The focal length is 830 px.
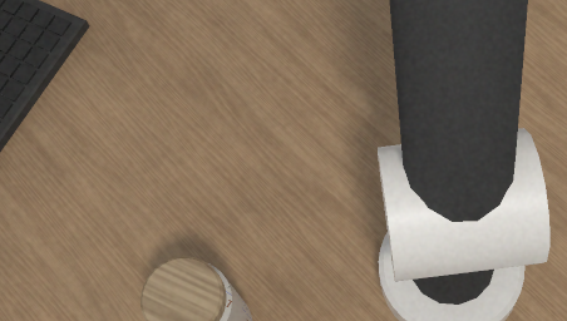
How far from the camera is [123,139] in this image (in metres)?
0.750

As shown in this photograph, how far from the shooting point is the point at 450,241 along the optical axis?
0.474 metres

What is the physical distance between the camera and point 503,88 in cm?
39.6

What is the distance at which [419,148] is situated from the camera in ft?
1.436

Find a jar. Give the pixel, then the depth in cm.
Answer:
(196, 311), 56.4 cm

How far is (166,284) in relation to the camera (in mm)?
576

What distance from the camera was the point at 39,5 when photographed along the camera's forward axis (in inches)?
31.74

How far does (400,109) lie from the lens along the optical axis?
1.441 feet

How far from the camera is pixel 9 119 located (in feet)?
2.491
